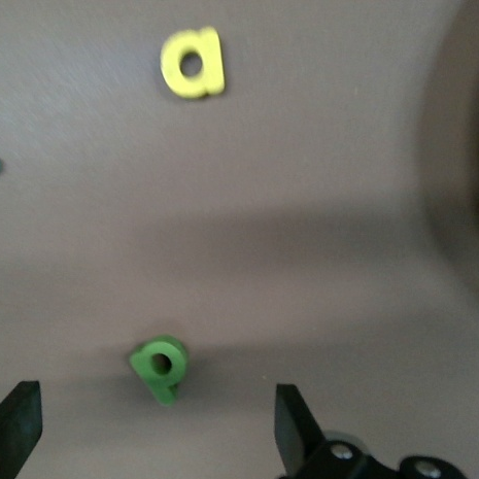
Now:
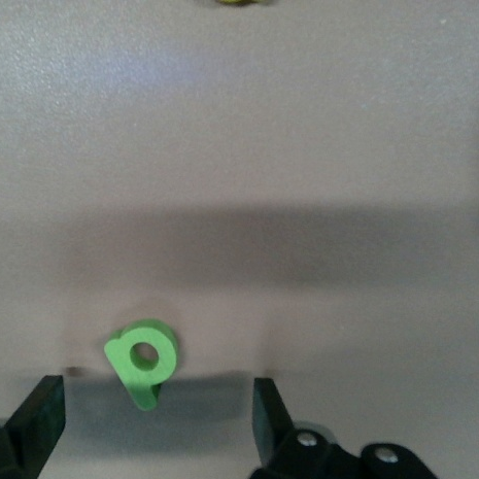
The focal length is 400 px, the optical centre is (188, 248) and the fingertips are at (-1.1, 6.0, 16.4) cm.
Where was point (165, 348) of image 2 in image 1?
[176, 357]
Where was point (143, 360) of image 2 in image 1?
[160, 365]
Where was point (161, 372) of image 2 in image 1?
[175, 375]
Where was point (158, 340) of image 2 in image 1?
[170, 351]
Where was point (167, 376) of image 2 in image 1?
[180, 378]
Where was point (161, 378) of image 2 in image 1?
[176, 380]
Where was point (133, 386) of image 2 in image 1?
[154, 388]
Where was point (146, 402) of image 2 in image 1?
[166, 400]
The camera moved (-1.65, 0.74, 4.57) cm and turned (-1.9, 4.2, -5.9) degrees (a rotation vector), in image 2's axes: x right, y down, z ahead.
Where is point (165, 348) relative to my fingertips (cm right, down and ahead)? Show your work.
Same point in image 1: (176, 357)
Lens distortion: small
With the camera's turn undone = (176, 357) rotated by (1.9, -4.2, 5.9) degrees = (136, 340)
Parallax in x = 136 - 165 = -29 px
Pixels from centre = 136 - 188 = -52 px
Depth = (focal length × move right - pixels from centre × move ahead) / parallax = (400 × (-1.65) - (-52) × 4.57) / (-29) = (-660 - (-237.64)) / (-29) = -422.36 / (-29) = 14.6 cm
Right of the camera = (x - centre x) × depth / focal length = (165 - 188) × 14.6 / 400 = -0.8 cm
Down from the camera = (y - centre y) × depth / focal length = (348 - 248) × 14.6 / 400 = 3.6 cm
From the fingertips = (right, down, depth) - fingertips = (-0.8, 3.6, 14.6) - (-1.1, 6.0, 16.4) = (0.3, -2.4, -1.8) cm
Between the fingers? no
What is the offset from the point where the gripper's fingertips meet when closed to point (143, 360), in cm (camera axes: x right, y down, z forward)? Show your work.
Same point in image 1: (160, 365)
Lens distortion: small
With the camera's turn undone = (160, 365) rotated by (1.9, -4.2, 5.9) degrees = (120, 347)
Parallax in x = 120 - 143 = -23 px
Pixels from centre = 120 - 188 = -68 px
Depth = (focal length × move right - pixels from centre × move ahead) / parallax = (400 × (-1.65) - (-68) × 4.57) / (-23) = (-660 - (-310.76)) / (-23) = -349.24 / (-23) = 15.2 cm
Right of the camera = (x - centre x) × depth / focal length = (143 - 188) × 15.2 / 400 = -1.7 cm
Down from the camera = (y - centre y) × depth / focal length = (360 - 248) × 15.2 / 400 = 4.3 cm
From the fingertips = (right, down, depth) - fingertips = (-1.7, 4.3, 15.2) - (-1.1, 6.0, 16.4) = (-0.6, -1.7, -1.2) cm
Between the fingers? no
